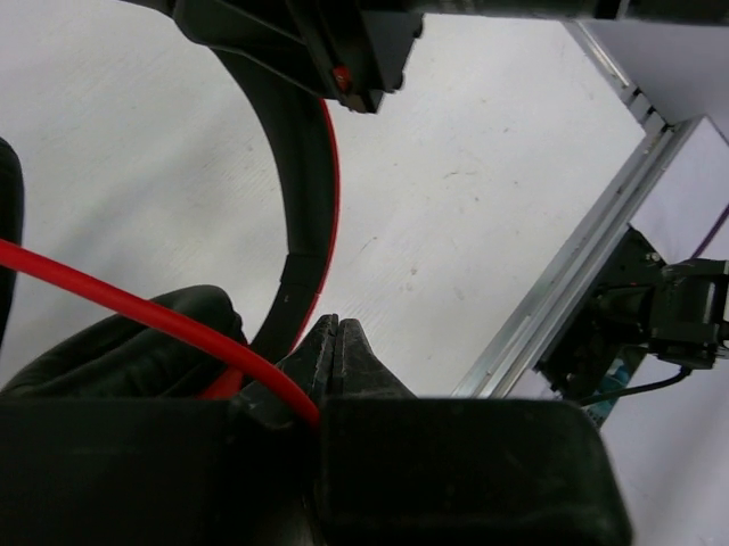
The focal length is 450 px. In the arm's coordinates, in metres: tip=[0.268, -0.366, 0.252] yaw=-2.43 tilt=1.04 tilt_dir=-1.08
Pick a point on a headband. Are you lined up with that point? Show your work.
Headband: at (302, 182)
Spot straight below the gripper: (255, 328)
Gap right in the picture: about -0.004 m
Gap up in the picture: about 0.061 m
Picture right, in the arm's axes = (cos(yaw), sin(yaw)) = (cos(-2.43), sin(-2.43)) = (-0.757, -0.653)
Picture up, in the arm's axes = (-sin(yaw), cos(yaw)) = (0.653, -0.757)
Move = gap right * picture right + gap up * picture up = -0.004 * (-0.757, -0.653) + 0.061 * (0.653, -0.757) = (0.043, -0.044) m
New position = tip + move = (0.268, -0.366) + (0.043, -0.044) = (0.311, -0.410) m
Distance to move = sqrt(0.043^2 + (-0.044)^2) = 0.062 m
Lined up (within 0.02 m)? 0.062 >= 0.02, so no
